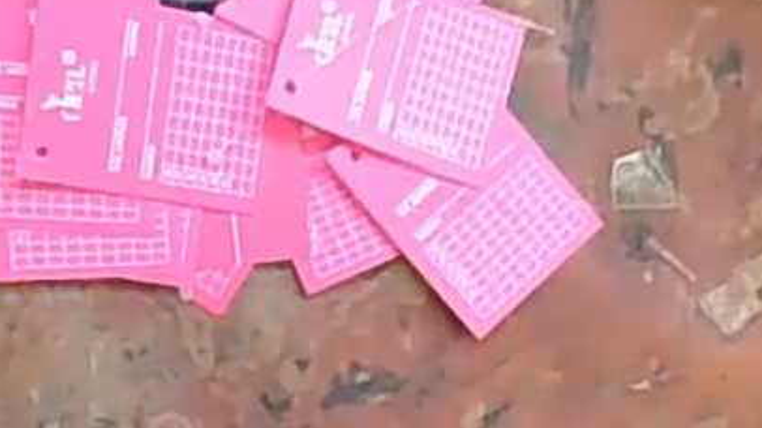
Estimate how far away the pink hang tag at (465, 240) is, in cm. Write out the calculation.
Edges: (333, 147), (492, 332)
Real size ≈ 7.6 cm
Size in the image = √((492 - 333)² + (332 - 147)²) = 244 px
Focal length ≈ 1320 px
Depth = focal length · real size / size in the image = 1320 · 7.6 / 244 = 41.1 cm
